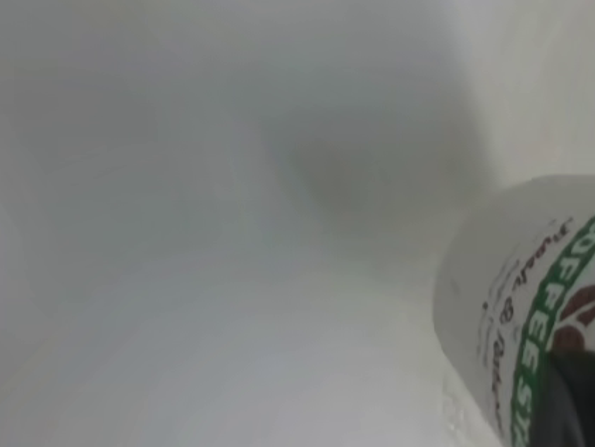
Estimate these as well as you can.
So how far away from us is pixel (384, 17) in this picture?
0.280 m.
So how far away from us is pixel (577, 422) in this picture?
0.104 m.
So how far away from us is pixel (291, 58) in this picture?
0.276 m.
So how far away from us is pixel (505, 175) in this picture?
0.294 m.
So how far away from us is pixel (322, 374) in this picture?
0.291 m.
